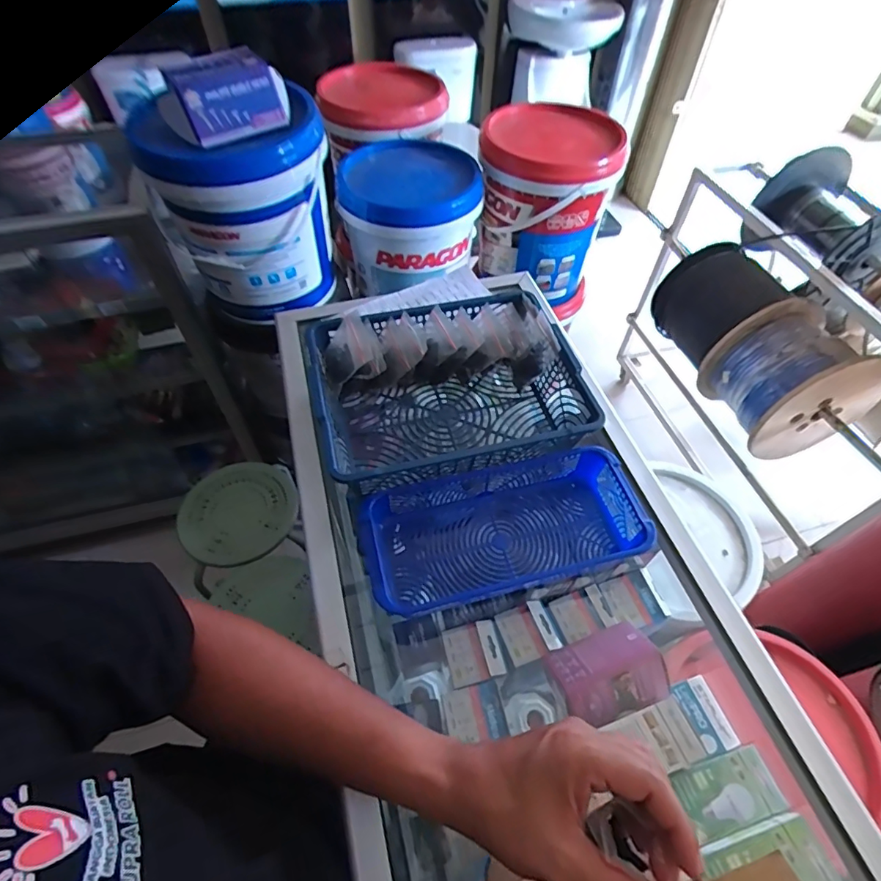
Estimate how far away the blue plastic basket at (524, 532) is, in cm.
50.6
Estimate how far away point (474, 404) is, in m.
0.525
